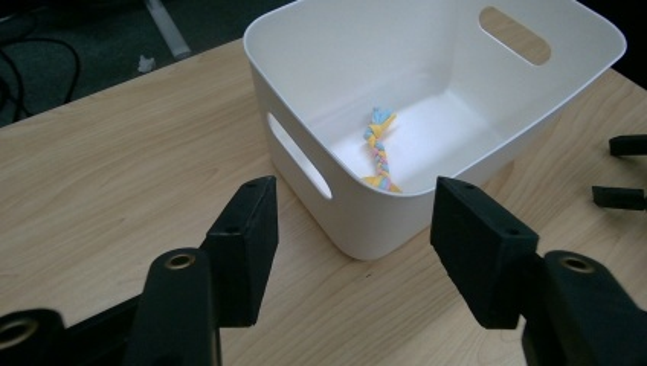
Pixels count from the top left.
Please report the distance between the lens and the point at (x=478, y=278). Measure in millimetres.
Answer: Maybe 79 millimetres.
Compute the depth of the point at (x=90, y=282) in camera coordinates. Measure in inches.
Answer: It's 11.2 inches away.
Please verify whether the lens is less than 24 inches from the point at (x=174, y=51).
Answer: Nope
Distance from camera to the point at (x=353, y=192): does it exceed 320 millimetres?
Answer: Nope
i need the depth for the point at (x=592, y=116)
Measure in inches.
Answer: 16.2 inches.
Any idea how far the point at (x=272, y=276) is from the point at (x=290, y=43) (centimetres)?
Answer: Around 20.3 centimetres.
